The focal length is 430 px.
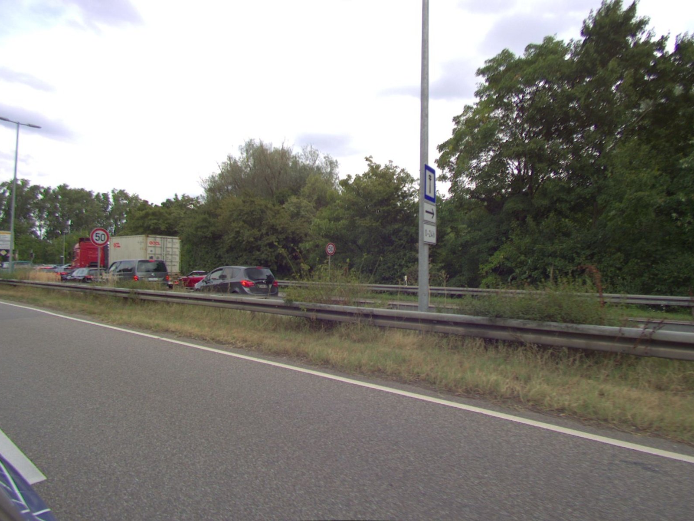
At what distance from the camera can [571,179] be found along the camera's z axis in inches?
906

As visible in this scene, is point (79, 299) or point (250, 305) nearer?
point (250, 305)

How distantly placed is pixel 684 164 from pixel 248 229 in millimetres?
31030

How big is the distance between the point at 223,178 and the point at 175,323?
51.0 meters

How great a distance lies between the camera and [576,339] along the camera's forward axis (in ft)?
17.3

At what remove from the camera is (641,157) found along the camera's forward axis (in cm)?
1927

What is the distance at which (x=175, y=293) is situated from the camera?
13.2 metres

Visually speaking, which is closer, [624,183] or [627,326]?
[627,326]

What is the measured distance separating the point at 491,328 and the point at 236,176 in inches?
2090

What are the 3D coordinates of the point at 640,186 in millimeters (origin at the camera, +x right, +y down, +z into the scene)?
(12103, -2968, 17791)

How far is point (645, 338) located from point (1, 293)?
97.3 ft

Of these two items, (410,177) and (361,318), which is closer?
(361,318)

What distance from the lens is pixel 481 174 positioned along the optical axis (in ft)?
92.8

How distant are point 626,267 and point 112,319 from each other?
67.3 ft

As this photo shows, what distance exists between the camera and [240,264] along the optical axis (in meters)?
39.2

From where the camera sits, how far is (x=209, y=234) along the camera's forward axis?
4172cm

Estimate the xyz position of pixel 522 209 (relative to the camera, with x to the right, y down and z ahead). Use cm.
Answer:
(944, -268, 2327)

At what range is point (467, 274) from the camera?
30.3 m

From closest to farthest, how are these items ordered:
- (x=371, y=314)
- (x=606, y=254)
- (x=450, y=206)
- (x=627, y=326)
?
(x=627, y=326)
(x=371, y=314)
(x=606, y=254)
(x=450, y=206)

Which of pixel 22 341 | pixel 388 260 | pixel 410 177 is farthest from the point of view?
pixel 410 177

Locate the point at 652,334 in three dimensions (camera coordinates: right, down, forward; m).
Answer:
(3.35, 0.79, 4.73)

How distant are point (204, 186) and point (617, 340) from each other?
61.2 metres

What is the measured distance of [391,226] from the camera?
2897cm
